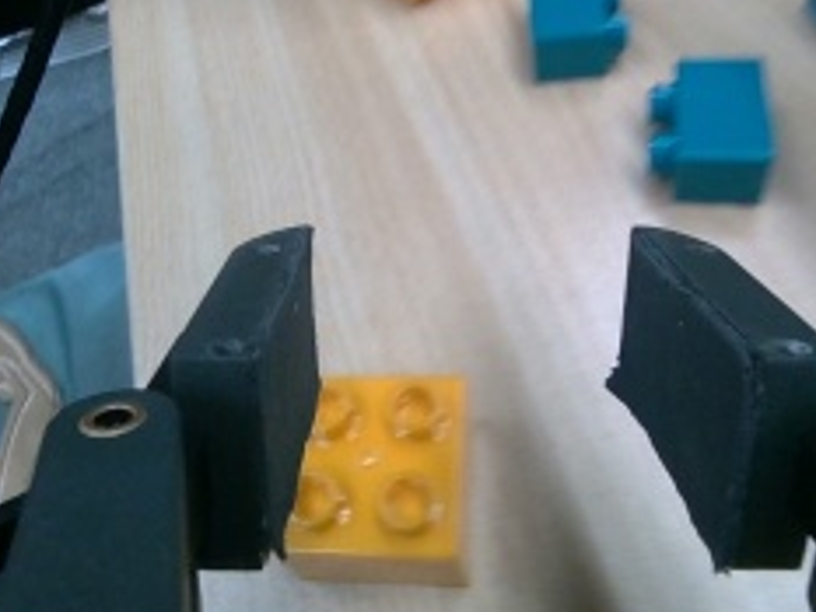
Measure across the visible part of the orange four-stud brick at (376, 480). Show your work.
Real size ≈ 3.4 cm
Endpoints: (376, 375), (376, 582)
Size in the image = 582 - 375 = 207 px
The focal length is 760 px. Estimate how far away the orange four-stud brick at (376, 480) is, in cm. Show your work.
Depth = focal length × real size / size in the image = 760 × 3.4 / 207 = 12.5 cm
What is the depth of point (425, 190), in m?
0.187
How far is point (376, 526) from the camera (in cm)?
12.2
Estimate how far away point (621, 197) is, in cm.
17.5
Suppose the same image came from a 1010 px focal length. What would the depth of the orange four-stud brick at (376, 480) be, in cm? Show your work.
Depth = focal length × real size / size in the image = 1010 × 3.4 / 207 = 16.6 cm
